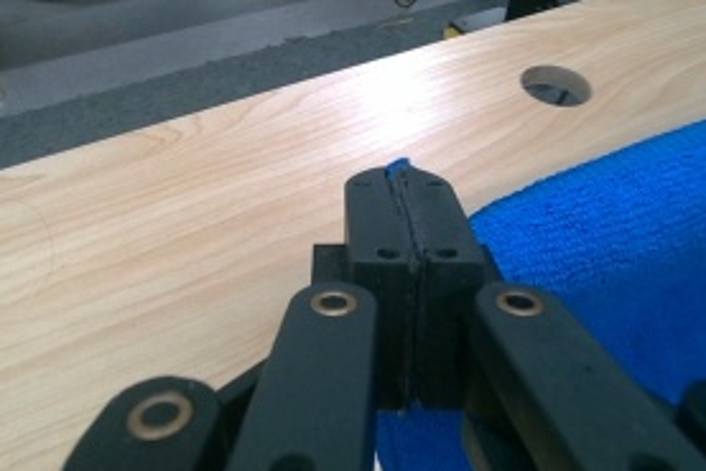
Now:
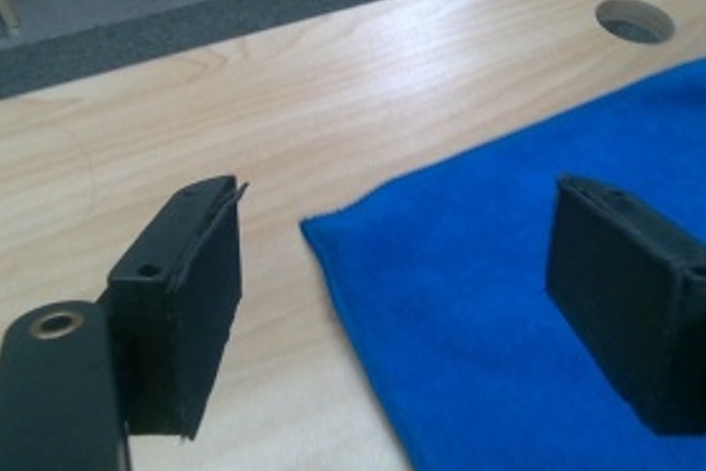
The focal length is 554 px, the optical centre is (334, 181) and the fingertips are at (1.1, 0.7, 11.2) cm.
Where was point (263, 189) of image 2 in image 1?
[210, 253]
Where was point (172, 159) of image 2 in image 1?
[127, 228]
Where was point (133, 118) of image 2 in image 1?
[92, 191]
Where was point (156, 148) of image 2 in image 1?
[113, 219]
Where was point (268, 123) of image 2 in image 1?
[217, 192]
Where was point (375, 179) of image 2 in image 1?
[311, 241]
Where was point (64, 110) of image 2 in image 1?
[29, 186]
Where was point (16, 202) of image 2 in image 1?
out of view
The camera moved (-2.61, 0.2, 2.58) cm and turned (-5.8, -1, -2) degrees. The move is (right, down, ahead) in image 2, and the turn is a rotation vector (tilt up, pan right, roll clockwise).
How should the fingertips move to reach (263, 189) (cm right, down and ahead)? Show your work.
Same point in image 1: (210, 253)
Lens distortion: small
With the camera's turn undone = (210, 253) rotated by (5.8, 1, 2) degrees = (220, 192)
Shift in x = 220 − 263 = -43 px
Pixels from centre = 220 − 334 = -114 px
Depth = (focal length × move right − pixels from centre × move ahead) / shift = (554 × (-2.61) − (-114) × 2.58) / (-43) = (-1445.94 − (-294.12)) / (-43) = -1151.82 / (-43) = 26.8 cm
Right of the camera = (x − centre x) × depth / focal length = (263 − 334) × 26.8 / 554 = -3.4 cm
Down from the camera = (y − centre y) × depth / focal length = (189 − 181) × 26.8 / 554 = 0.4 cm
Offset = (right, down, depth) − fingertips = (-3.4, 0.4, 26.8) − (1.1, 0.7, 11.2) = (-4.5, -0.3, 15.6) cm
Between the fingers? no
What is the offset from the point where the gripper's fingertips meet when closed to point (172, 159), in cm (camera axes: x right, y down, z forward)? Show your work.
Same point in image 1: (127, 228)
Lens distortion: small
With the camera's turn undone = (127, 228) rotated by (5.8, 1, 2) degrees = (138, 165)
Shift in x = 138 − 172 = -34 px
Pixels from centre = 138 − 334 = -196 px
Depth = (focal length × move right − pixels from centre × move ahead) / shift = (554 × (-2.61) − (-196) × 2.58) / (-34) = (-1445.94 − (-505.68)) / (-34) = -940.26 / (-34) = 27.7 cm
Right of the camera = (x − centre x) × depth / focal length = (172 − 334) × 27.7 / 554 = -8.1 cm
Down from the camera = (y − centre y) × depth / focal length = (159 − 181) × 27.7 / 554 = -1.1 cm
Offset = (right, down, depth) − fingertips = (-8.1, -1.1, 27.7) − (1.1, 0.7, 11.2) = (-9.2, -1.8, 16.5) cm
Between the fingers? no
